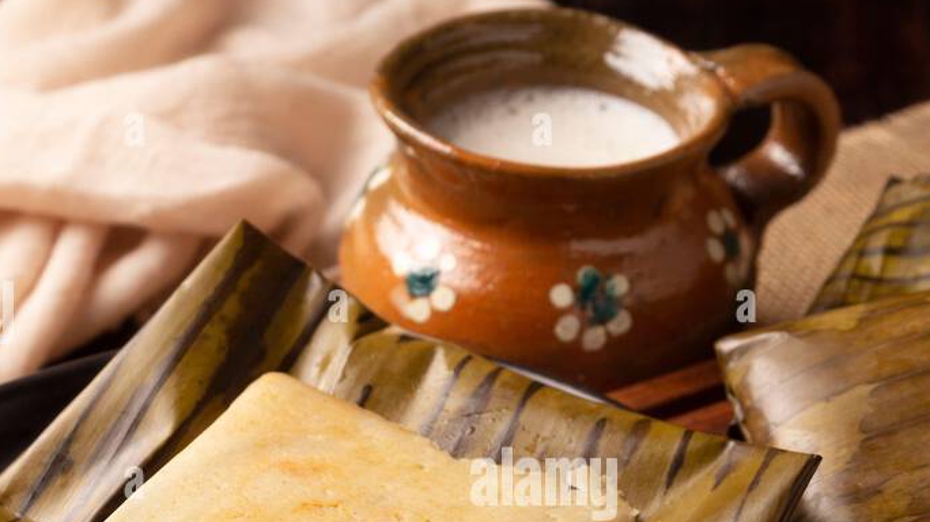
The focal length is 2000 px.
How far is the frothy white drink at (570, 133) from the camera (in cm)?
47.3
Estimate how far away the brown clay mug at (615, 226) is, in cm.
46.4
